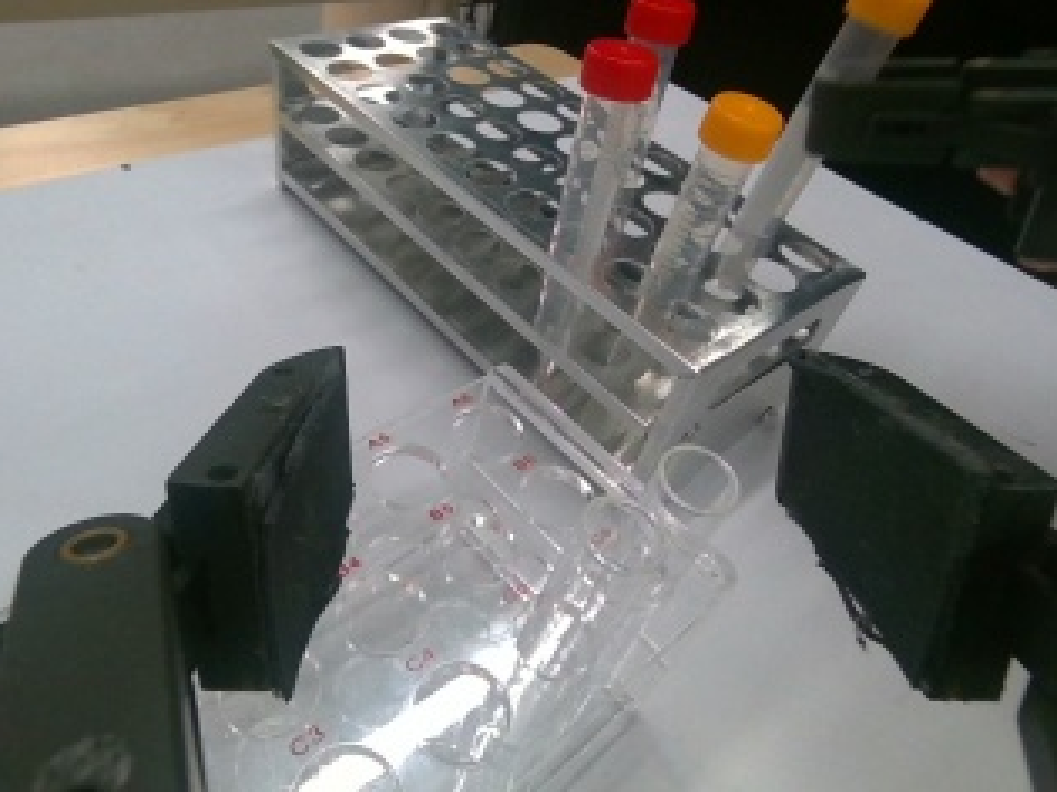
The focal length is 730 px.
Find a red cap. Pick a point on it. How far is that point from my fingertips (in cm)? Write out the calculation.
Where the fingertips would meet: pixel (558, 402), depth: about 11.2 cm
Red cap: pixel (619, 62), depth: about 19.5 cm
Ahead = object depth - fingertip depth = 19.5 - 11.2 = 8.3 cm
Right of the fingertips: about 2.4 cm
Down from the fingertips: about -9.0 cm
Total distance = sqrt(ahead^2 + right^2 + down^2) = sqrt(8.3^2 + 2.4^2 + (-9.0)^2) = 12.5 cm
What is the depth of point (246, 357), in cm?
28.1
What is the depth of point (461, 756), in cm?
12.5
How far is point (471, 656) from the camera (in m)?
0.138
